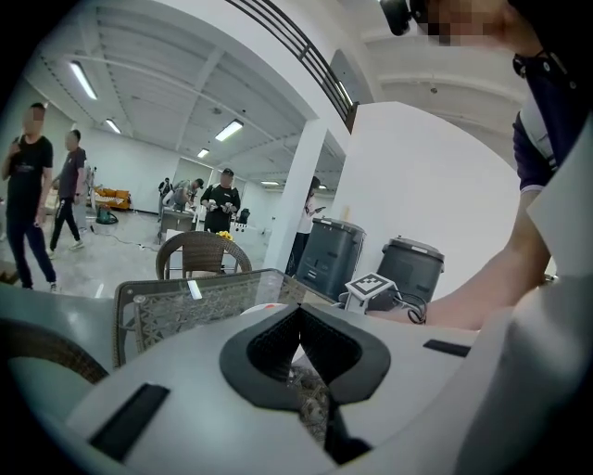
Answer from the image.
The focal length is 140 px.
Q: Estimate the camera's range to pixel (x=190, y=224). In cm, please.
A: 262.0 centimetres.
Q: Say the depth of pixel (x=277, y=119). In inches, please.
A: 77.3 inches.
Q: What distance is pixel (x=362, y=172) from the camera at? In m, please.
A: 2.039 metres.
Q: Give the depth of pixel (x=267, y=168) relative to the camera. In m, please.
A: 4.402 metres.
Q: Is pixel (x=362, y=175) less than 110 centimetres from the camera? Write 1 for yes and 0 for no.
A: 0
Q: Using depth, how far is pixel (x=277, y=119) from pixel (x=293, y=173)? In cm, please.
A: 128.3 centimetres.
